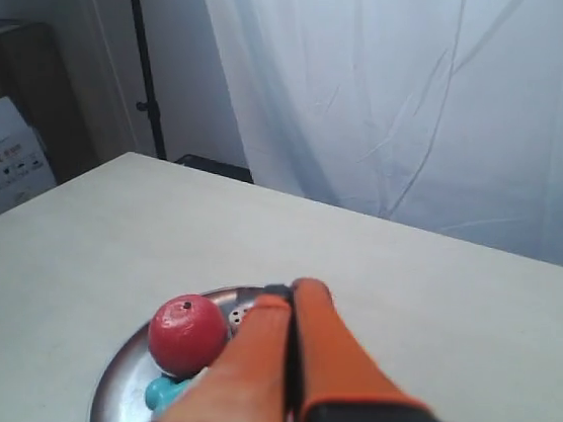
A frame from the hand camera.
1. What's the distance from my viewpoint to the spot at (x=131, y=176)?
0.986 m
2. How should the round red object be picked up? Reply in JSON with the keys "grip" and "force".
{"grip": "close the fingers around its sides", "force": "gentle but firm enough that it doesn't roll or slip"}
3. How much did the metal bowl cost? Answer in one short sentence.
I can't tell the bowl's price from this photo.
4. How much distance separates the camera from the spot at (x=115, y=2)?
1.345 m
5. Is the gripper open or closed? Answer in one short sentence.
The gripper looks closed or nearly closed, with its fingertips close together.
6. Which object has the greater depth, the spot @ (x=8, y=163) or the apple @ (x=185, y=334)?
the spot @ (x=8, y=163)
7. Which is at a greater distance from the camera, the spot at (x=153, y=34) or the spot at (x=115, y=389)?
the spot at (x=153, y=34)
